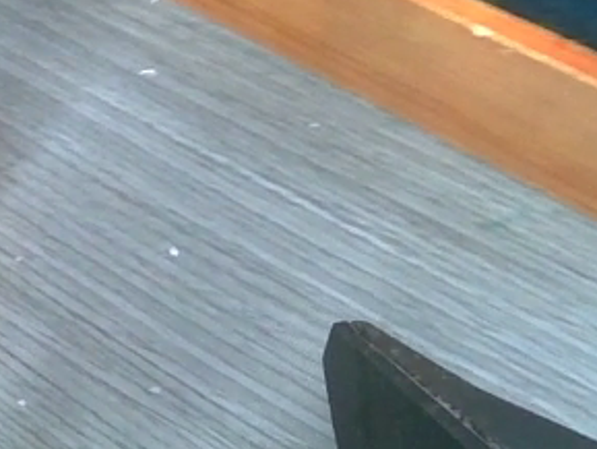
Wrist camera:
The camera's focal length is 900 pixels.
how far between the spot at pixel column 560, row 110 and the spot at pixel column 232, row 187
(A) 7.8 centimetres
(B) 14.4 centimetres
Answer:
A
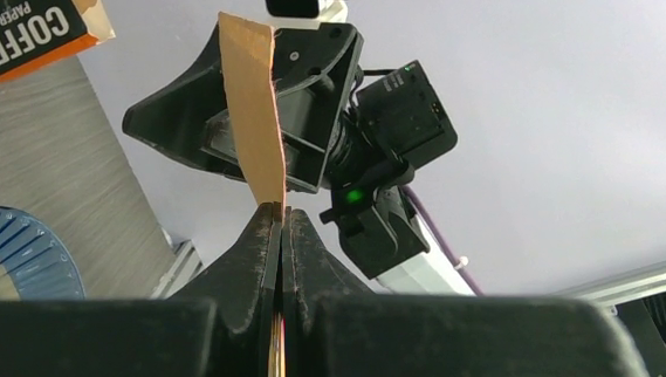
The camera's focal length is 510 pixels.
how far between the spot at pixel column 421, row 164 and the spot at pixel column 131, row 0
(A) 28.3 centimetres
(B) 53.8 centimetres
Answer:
B
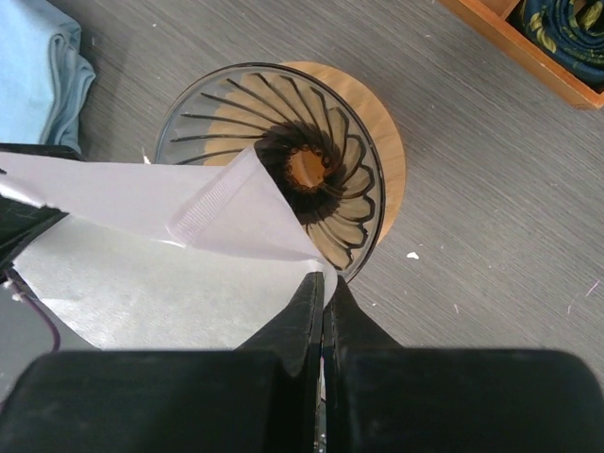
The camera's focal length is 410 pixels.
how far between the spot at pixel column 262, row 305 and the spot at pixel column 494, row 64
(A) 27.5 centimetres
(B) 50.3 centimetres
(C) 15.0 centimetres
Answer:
A
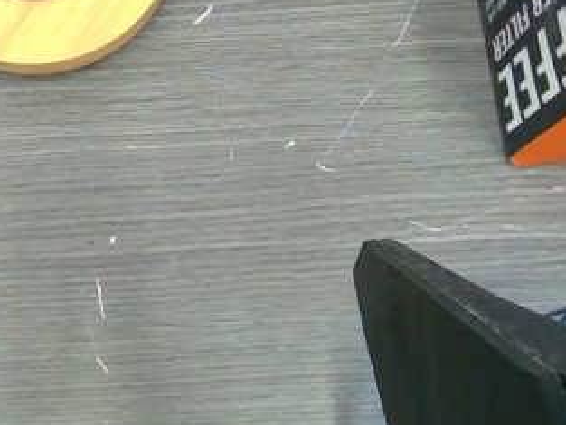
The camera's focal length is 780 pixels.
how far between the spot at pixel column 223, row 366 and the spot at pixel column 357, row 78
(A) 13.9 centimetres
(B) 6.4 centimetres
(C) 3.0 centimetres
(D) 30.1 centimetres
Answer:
A
